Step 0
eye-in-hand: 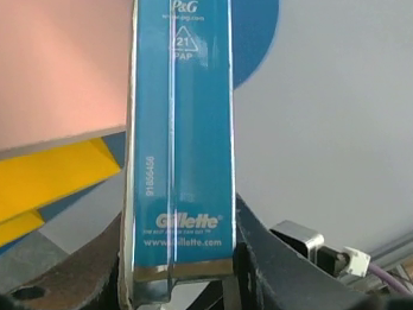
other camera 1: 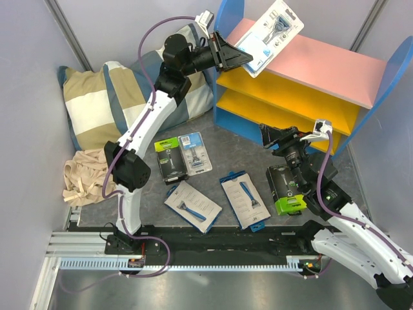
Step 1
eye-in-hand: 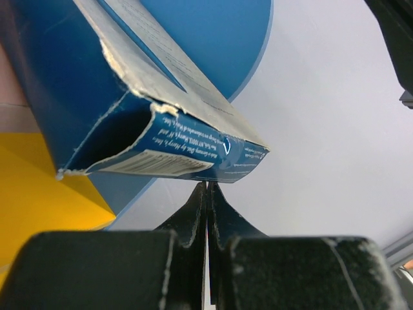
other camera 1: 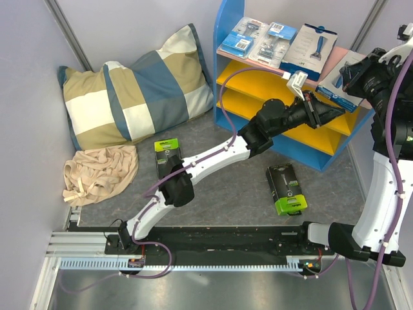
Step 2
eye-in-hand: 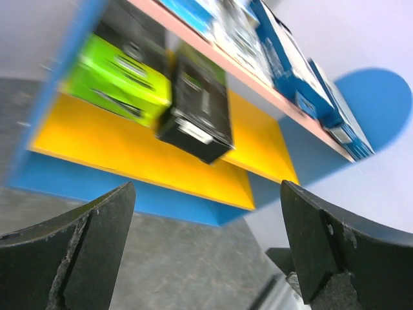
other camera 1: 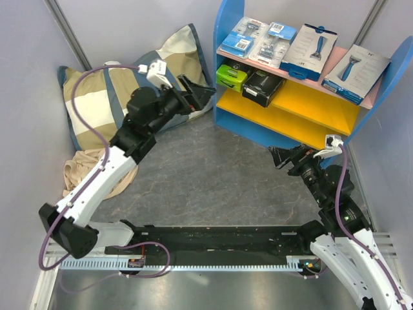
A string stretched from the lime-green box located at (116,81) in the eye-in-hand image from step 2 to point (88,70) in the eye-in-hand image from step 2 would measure 2.7 cm.
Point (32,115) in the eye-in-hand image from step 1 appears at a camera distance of 8.0 cm.
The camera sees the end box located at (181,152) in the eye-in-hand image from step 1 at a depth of 7.5 cm.
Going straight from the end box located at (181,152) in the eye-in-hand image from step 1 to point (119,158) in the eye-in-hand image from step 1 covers 1.8 cm.
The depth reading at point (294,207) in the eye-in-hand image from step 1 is 49.1 cm.
